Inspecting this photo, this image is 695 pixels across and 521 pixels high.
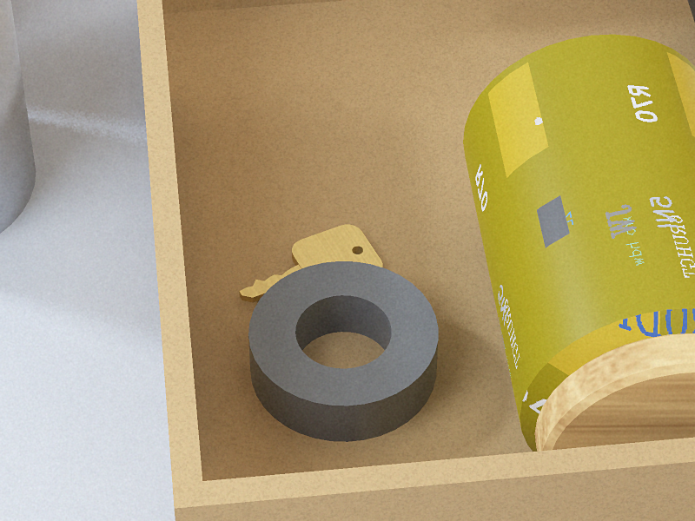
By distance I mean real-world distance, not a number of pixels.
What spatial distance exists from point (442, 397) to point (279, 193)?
0.111 metres

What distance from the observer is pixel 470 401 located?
0.753 meters

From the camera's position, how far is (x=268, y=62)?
86.5 centimetres

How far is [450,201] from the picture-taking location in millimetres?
815

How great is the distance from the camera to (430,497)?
64.5 cm

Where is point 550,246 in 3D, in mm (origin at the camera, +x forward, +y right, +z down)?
(698, 63, -4)

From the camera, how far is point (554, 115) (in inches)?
28.67

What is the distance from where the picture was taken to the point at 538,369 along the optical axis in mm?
682

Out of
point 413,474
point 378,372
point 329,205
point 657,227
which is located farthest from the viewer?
point 329,205

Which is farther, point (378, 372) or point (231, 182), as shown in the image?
point (231, 182)

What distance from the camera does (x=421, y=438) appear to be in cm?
74.3

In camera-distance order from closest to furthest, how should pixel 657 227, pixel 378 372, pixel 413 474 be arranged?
pixel 413 474
pixel 657 227
pixel 378 372

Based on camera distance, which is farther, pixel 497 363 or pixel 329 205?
pixel 329 205

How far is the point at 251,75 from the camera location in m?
0.860

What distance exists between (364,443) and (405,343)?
0.117 ft

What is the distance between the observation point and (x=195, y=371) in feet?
2.500

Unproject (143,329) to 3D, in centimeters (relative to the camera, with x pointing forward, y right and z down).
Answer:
(77.8, -7.0, 2.4)

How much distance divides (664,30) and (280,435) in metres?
0.246

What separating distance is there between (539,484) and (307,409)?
0.111 metres

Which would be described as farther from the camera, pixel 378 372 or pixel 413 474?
pixel 378 372

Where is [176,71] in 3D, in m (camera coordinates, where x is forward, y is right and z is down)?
(0.862, -0.065, -0.072)

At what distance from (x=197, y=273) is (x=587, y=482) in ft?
0.648

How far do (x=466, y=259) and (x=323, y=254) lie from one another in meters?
0.051
